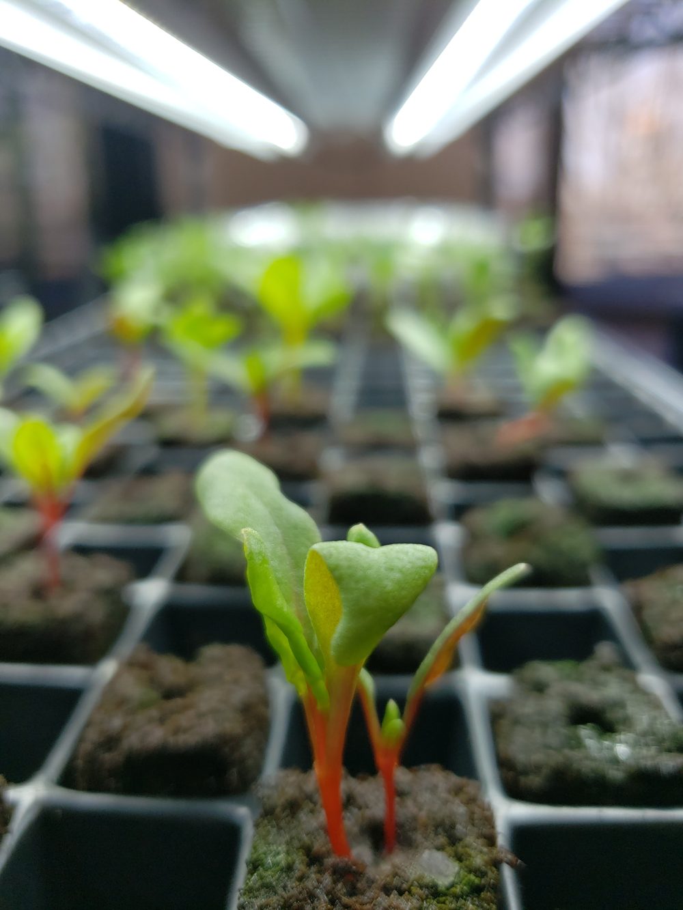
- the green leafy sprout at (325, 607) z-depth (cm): 12
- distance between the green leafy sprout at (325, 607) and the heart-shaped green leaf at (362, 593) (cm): 1
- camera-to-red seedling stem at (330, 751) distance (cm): 13
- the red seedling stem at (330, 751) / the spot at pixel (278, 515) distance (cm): 3
